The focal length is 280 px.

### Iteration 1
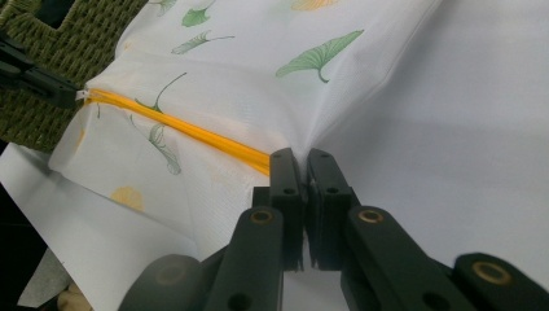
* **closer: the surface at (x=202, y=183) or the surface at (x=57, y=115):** The surface at (x=202, y=183).

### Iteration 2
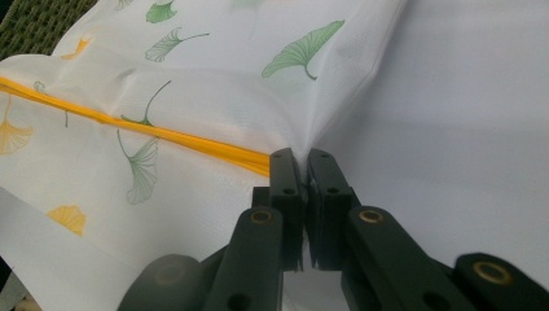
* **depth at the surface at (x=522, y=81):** 13 cm.
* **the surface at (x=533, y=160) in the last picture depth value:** 12 cm.

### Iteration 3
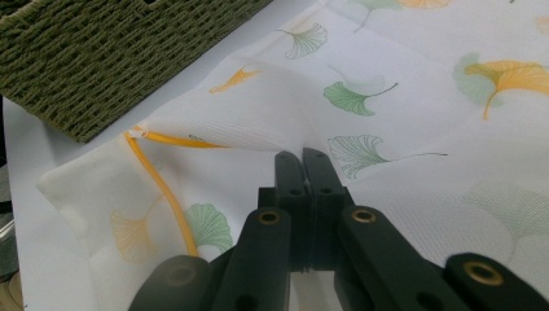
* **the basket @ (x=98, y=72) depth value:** 28 cm.
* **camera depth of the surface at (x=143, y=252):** 22 cm.
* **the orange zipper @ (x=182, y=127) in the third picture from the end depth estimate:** 19 cm.
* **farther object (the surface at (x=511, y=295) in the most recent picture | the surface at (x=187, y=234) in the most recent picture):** The surface at (x=187, y=234) in the most recent picture.
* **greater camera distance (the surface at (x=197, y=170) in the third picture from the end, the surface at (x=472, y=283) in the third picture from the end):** The surface at (x=197, y=170) in the third picture from the end.
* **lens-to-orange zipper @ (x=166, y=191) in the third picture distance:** 24 cm.
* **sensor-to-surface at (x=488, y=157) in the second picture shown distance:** 13 cm.
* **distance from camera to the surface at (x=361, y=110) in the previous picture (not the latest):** 16 cm.
